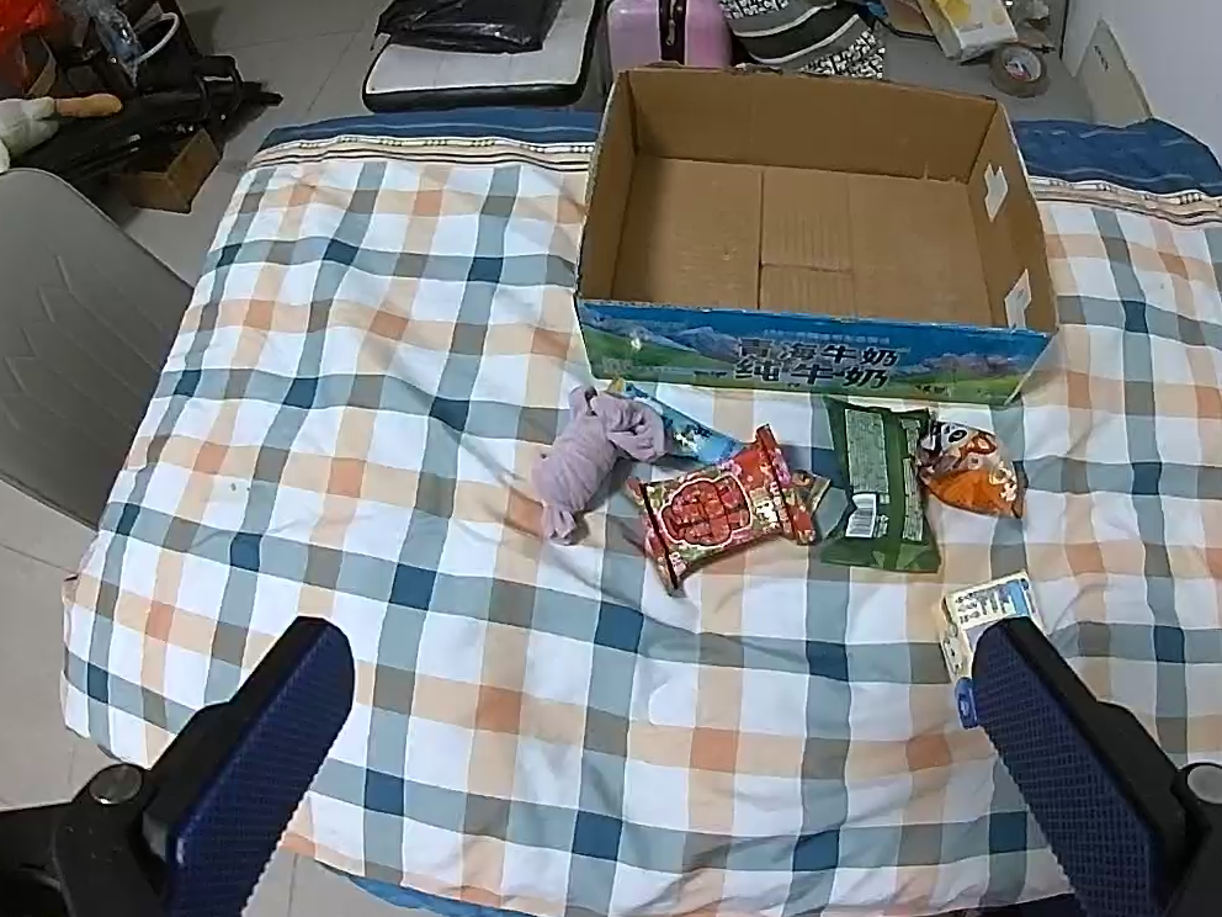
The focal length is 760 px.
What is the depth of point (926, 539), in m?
0.477
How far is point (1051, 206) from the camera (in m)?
0.614
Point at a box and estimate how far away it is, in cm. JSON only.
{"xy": [827, 237], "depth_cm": 62.5}
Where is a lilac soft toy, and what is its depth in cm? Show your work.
Location: (607, 425)
Edge pixels: (538, 495), (642, 403)
Apparent size = √((642 - 538)² + (495 - 403)²) = 139 px
Actual size ≈ 9.3 cm
Distance = focal length × actual size / apparent size = 760 × 9.3 / 139 = 50.8 cm
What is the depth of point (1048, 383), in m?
0.540
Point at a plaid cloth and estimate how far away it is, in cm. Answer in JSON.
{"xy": [580, 743], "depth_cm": 43.5}
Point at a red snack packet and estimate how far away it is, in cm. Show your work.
Location: (731, 504)
Edge pixels: (644, 544), (793, 482)
Apparent size = √((793 - 644)² + (544 - 482)²) = 161 px
Actual size ≈ 10.5 cm
Distance = focal length × actual size / apparent size = 760 × 10.5 / 161 = 49.6 cm
